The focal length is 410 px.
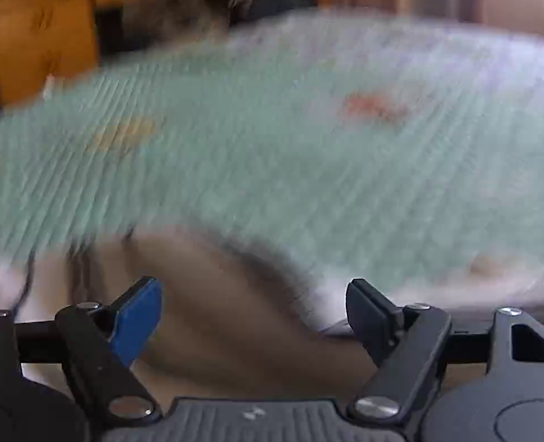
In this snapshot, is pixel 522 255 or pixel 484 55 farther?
pixel 484 55

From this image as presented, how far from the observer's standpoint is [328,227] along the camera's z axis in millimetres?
314

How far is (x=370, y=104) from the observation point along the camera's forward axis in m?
0.54

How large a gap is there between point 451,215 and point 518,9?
197.8 centimetres

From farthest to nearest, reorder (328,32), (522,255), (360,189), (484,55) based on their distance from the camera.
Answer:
1. (328,32)
2. (484,55)
3. (360,189)
4. (522,255)

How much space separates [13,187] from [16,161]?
0.08m

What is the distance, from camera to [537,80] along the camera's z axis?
2.173 ft

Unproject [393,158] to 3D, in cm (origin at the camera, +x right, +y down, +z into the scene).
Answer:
(12.1, -6.0, 40.3)

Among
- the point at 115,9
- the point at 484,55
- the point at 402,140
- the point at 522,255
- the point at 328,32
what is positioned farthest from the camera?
the point at 115,9

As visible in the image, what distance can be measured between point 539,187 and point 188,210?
0.33 m

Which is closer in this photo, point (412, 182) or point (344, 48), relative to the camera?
point (412, 182)

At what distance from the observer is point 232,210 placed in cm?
34.0

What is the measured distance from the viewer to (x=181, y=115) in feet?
1.74

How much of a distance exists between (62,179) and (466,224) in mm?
383

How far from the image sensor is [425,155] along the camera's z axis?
40.6 centimetres

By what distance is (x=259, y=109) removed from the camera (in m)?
0.53

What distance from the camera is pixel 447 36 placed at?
1.00m

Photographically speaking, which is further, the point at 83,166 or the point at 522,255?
the point at 83,166

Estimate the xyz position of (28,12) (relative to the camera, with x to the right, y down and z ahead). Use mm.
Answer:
(-785, -659, 1063)

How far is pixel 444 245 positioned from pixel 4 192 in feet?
1.37

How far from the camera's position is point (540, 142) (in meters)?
0.43

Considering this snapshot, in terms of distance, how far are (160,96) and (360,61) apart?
381 millimetres

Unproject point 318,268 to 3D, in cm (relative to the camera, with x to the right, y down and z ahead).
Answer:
(3.1, 3.2, 27.6)
